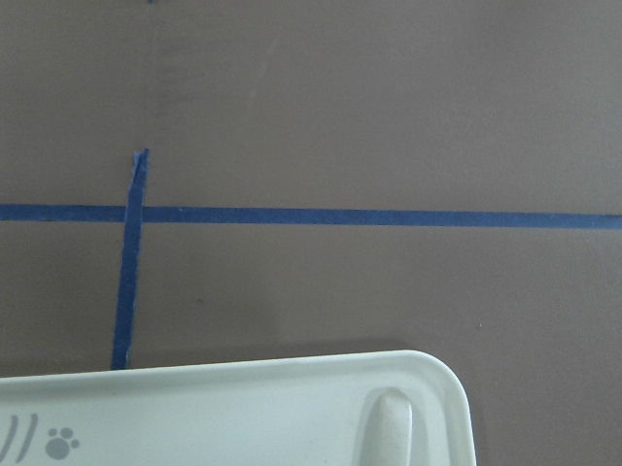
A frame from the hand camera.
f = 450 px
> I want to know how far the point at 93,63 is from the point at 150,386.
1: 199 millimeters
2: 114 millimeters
1: 199 millimeters
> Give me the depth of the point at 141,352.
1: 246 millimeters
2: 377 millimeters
1: 246 millimeters
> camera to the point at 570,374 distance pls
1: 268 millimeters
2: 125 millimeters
1: 268 millimeters
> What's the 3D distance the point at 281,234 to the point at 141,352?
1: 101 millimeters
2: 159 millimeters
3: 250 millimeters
1: 101 millimeters
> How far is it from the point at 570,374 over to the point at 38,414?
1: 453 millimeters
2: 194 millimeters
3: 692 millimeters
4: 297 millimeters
4: 297 millimeters
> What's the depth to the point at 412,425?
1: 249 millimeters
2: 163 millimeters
1: 249 millimeters
